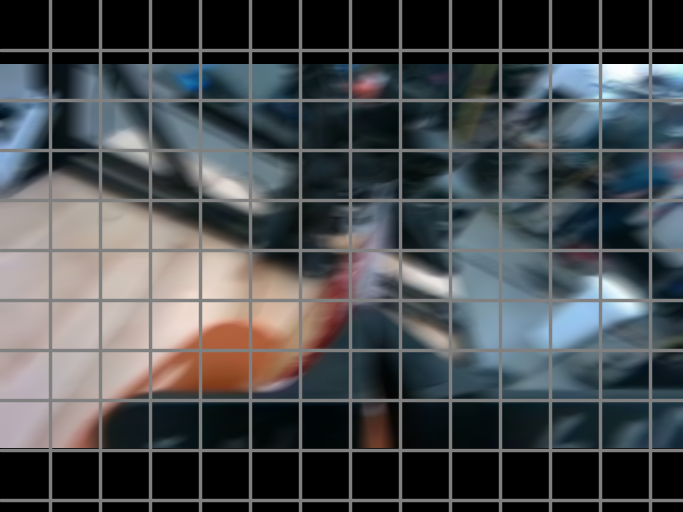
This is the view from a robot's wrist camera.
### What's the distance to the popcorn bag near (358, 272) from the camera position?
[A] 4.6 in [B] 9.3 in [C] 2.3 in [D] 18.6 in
[A] 4.6 in

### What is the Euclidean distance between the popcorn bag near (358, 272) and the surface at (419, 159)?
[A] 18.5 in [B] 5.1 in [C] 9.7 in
[C] 9.7 in

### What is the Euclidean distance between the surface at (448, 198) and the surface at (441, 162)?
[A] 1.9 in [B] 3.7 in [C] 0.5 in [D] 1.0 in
[A] 1.9 in

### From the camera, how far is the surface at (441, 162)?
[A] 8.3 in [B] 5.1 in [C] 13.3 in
[C] 13.3 in

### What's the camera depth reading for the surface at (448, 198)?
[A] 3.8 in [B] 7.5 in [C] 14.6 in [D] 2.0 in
[C] 14.6 in

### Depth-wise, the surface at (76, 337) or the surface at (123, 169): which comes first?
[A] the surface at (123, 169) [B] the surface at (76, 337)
[B] the surface at (76, 337)

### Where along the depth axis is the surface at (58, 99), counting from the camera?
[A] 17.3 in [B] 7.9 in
[A] 17.3 in

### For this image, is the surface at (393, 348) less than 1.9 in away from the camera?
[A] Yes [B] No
[B] No

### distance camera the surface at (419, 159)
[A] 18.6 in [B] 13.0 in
[B] 13.0 in

